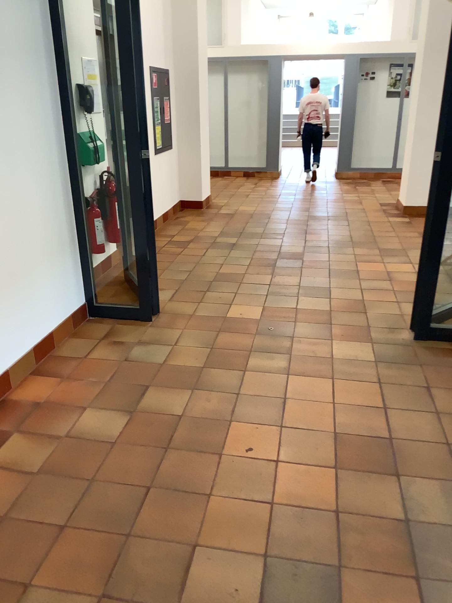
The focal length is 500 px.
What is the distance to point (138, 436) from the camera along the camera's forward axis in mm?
2375

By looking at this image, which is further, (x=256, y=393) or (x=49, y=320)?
(x=49, y=320)

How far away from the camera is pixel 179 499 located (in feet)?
6.53

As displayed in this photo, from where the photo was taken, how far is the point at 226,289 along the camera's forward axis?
418cm

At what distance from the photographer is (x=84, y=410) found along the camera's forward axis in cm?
257

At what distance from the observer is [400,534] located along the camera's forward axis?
1815 mm

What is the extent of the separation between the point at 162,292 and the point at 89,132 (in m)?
1.50

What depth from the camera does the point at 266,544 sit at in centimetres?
178

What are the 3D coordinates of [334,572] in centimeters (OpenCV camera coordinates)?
(37, 93, 168)

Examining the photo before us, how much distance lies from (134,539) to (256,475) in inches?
22.3

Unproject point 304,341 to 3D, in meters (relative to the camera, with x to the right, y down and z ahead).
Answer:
(0.51, 0.31, 3.27)

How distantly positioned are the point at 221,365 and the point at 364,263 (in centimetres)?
231

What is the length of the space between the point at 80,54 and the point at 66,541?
3.68 meters

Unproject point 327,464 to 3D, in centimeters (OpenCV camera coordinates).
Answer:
(44, 73, 217)

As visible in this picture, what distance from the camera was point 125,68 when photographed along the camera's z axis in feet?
9.92

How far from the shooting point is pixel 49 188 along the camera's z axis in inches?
120

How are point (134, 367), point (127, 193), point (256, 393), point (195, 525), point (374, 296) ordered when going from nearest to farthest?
point (195, 525) → point (256, 393) → point (134, 367) → point (127, 193) → point (374, 296)

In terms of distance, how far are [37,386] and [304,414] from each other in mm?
1462

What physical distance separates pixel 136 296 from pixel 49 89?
1485 mm

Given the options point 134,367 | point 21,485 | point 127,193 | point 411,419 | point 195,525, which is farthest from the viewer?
point 127,193

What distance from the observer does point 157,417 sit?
8.25ft

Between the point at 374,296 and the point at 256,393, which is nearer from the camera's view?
the point at 256,393

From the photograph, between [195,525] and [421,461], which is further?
[421,461]
